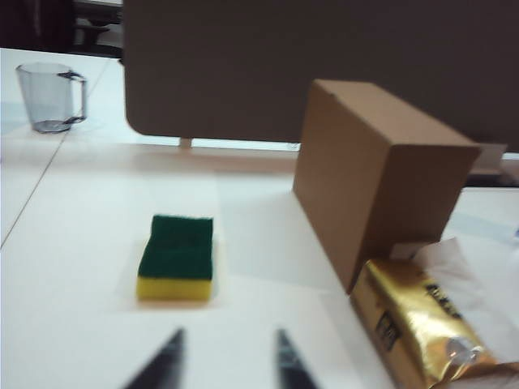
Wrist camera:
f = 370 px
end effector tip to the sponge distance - 291 mm
